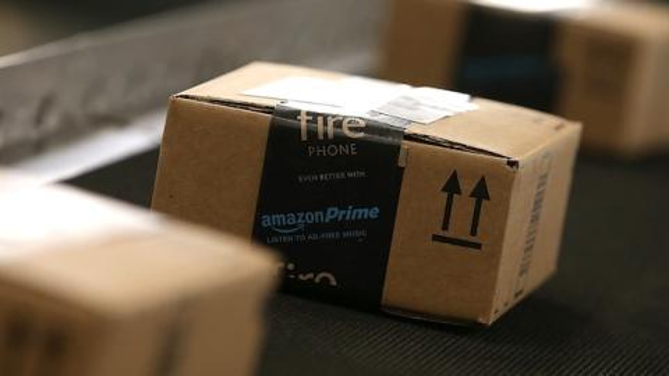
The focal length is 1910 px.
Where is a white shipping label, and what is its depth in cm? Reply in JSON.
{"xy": [367, 96], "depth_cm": 110.7}
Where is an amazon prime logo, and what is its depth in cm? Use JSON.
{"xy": [317, 217], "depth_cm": 106.7}
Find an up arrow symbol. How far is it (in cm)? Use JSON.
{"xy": [478, 204], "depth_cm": 104.2}
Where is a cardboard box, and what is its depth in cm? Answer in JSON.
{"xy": [375, 188], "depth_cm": 105.5}
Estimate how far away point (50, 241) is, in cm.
83.5
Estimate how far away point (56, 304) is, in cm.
79.1
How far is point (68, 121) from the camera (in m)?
1.420
